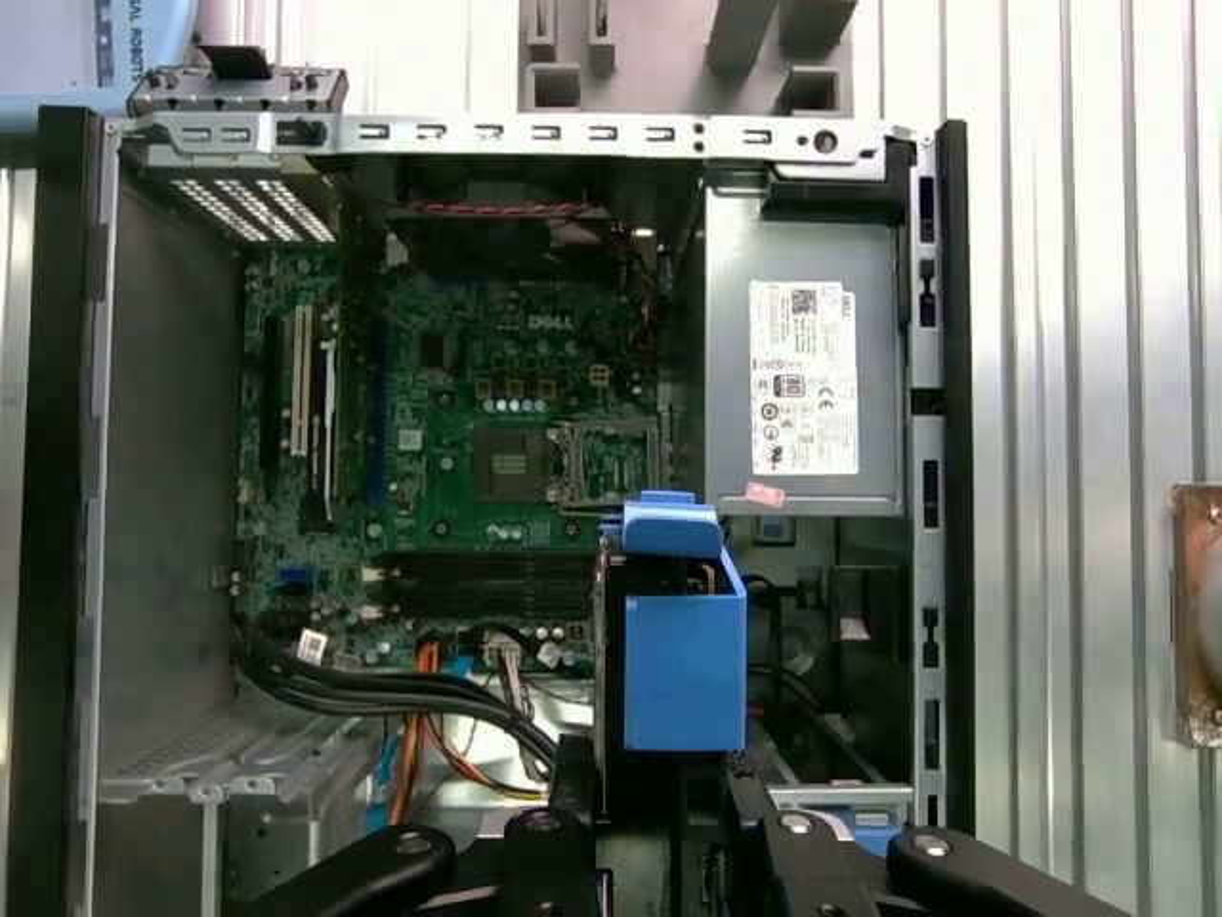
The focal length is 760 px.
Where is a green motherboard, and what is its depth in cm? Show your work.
Position in the image: (443, 434)
Edge pixels: (241, 451), (661, 469)
Size in pixels = √((661 − 241)² + (469 − 451)²) = 420 px
Actual size ≈ 24.3 cm
Distance from the camera = focal length × actual size / size in pixels = 760 × 24.3 / 420 = 44.0 cm
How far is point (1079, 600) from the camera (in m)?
0.458
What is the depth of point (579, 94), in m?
0.442
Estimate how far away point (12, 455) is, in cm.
45.2
